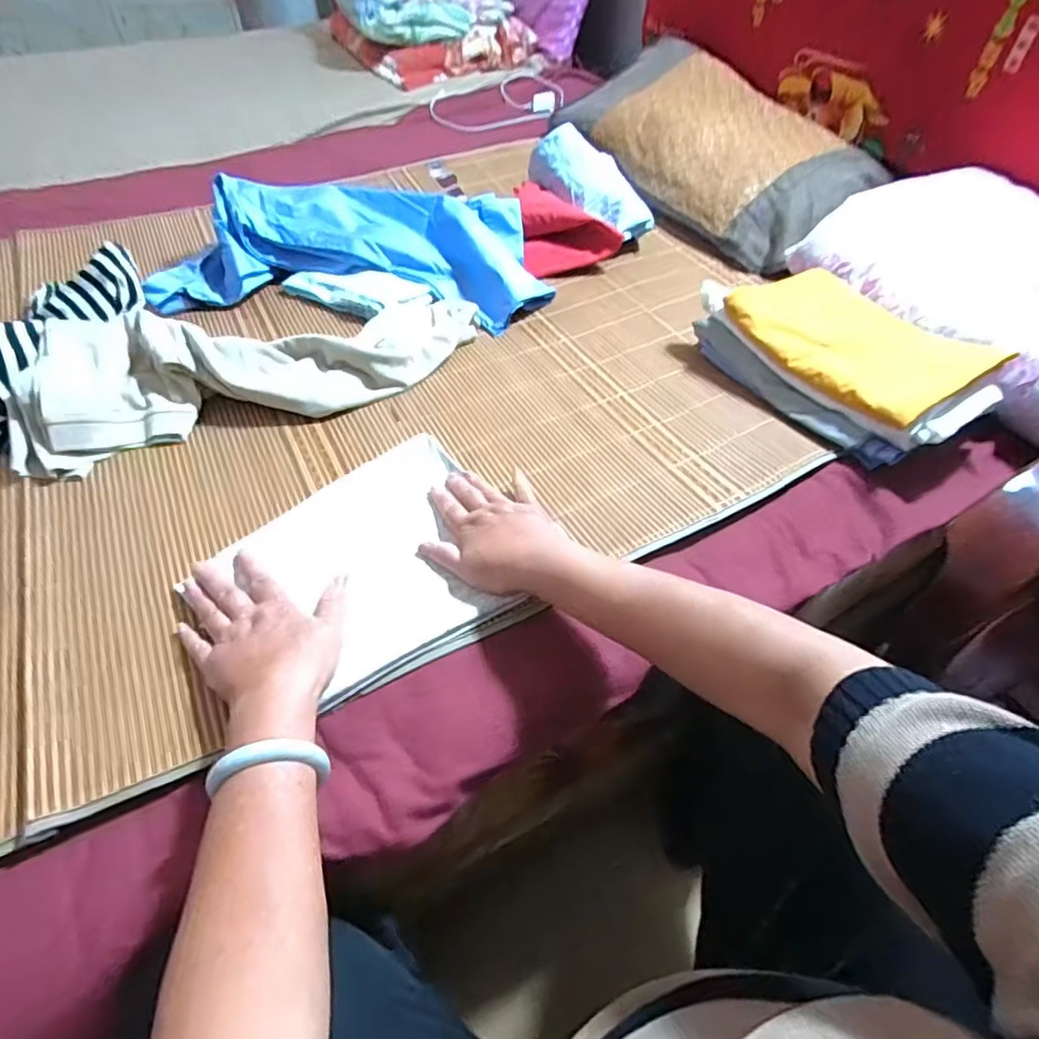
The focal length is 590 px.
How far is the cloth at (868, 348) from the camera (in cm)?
69.5
